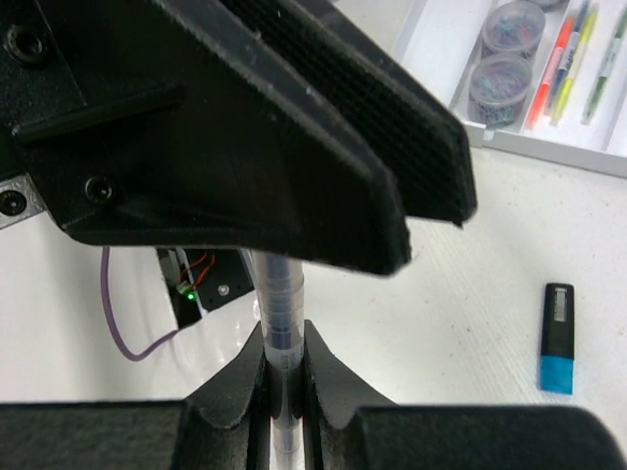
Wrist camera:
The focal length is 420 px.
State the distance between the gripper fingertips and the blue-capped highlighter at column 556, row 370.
356 millimetres
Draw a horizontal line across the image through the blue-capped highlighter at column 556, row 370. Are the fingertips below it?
no
